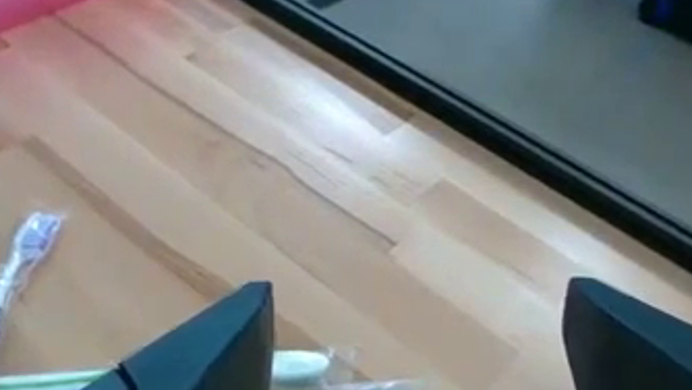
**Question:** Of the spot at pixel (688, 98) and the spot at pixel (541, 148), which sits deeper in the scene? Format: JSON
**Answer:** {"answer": "spot at pixel (688, 98)"}

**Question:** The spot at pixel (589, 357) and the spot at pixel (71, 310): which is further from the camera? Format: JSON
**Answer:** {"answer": "spot at pixel (71, 310)"}

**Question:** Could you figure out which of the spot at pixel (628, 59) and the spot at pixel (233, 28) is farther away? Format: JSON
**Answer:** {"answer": "spot at pixel (628, 59)"}

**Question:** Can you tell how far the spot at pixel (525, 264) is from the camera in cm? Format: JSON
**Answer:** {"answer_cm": 42.2}

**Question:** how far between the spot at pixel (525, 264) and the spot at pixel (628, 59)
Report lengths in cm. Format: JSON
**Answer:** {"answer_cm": 224.9}

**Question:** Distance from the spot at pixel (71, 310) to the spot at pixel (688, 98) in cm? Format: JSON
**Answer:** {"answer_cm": 237.7}

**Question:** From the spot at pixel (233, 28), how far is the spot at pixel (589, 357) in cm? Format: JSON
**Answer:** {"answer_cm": 51.3}

